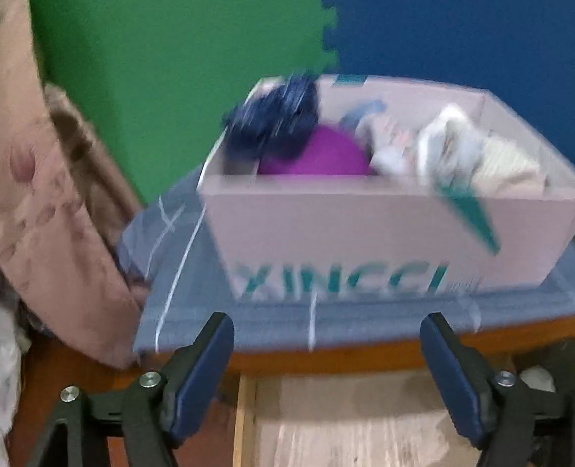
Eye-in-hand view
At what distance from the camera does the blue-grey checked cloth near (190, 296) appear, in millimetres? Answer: About 261 mm
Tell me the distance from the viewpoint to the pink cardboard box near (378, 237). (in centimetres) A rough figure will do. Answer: About 19 cm
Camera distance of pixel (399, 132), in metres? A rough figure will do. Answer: About 0.23 m
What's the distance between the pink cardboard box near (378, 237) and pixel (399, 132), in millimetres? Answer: About 96 mm
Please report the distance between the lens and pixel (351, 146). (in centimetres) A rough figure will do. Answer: About 22 cm
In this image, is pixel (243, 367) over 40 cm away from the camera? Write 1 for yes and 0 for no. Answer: 0
